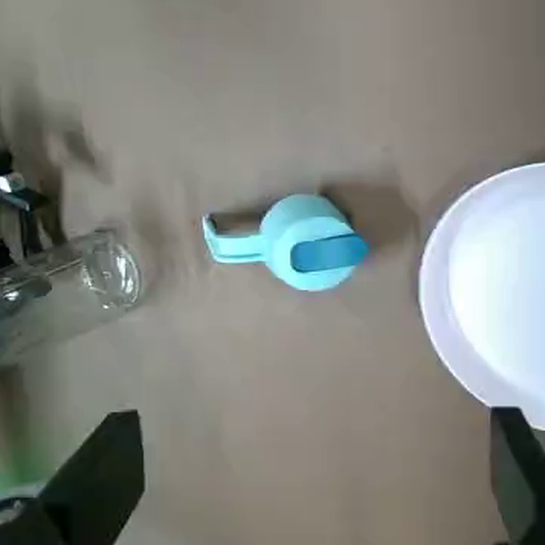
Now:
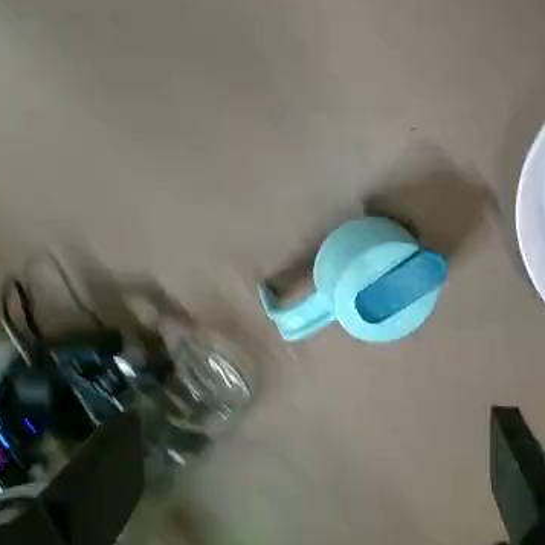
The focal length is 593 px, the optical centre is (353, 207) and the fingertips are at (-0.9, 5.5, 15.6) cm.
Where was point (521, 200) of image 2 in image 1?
[435, 236]
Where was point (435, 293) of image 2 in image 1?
[350, 269]
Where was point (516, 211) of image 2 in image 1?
[429, 242]
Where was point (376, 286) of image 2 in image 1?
[311, 245]
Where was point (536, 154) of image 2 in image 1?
[459, 206]
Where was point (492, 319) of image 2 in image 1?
[378, 314]
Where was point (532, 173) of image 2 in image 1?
[450, 219]
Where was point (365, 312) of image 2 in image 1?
[295, 260]
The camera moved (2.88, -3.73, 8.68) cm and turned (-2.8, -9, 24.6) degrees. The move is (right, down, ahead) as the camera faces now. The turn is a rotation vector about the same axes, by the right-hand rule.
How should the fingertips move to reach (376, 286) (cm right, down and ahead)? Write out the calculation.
In image 1: (311, 245)
Lens distortion: small
Without the rotation = (311, 245) rotated by (2.8, 9, -24.6) degrees = (415, 211)
Shift in y = 211 - 286 = -75 px
Pixels from centre = 211 - 207 = 4 px
Depth = (focal length · move down - pixels from centre · move ahead) / shift = (593 · (-3.73) - 4 · 8.68) / (-75) = (-2211.89 - 34.72) / (-75) = -2246.61 / (-75) = 30.0 cm
Right of the camera = (x - centre x) · depth / focal length = (376 - 353) · 30.0 / 593 = 1.2 cm
Down from the camera = (y - centre y) · depth / focal length = (286 - 207) · 30.0 / 593 = 4.0 cm
From the fingertips = (right, down, depth) - fingertips = (1.2, 4.0, 30.0) - (-0.9, 5.5, 15.6) = (2.1, -1.5, 14.4) cm
Would the fingertips close on that exact spot? no
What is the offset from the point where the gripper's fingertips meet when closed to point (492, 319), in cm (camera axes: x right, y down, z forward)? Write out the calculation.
In image 1: (378, 314)
Lens distortion: small
Without the rotation = (378, 314) rotated by (2.8, 9, -24.6) degrees = (507, 247)
Shift in y = 247 - 319 = -72 px
Pixels from centre = 247 - 207 = 40 px
Depth = (focal length · move down - pixels from centre · move ahead) / shift = (593 · (-3.73) - 40 · 8.68) / (-72) = (-2211.89 - 347.2) / (-72) = -2559.09 / (-72) = 35.5 cm
Right of the camera = (x - centre x) · depth / focal length = (492 - 353) · 35.5 / 593 = 8.3 cm
Down from the camera = (y - centre y) · depth / focal length = (319 - 207) · 35.5 / 593 = 6.7 cm
From the fingertips = (right, down, depth) - fingertips = (8.3, 6.7, 35.5) - (-0.9, 5.5, 15.6) = (9.2, 1.2, 19.9) cm
Would the fingertips close on that exact spot? no
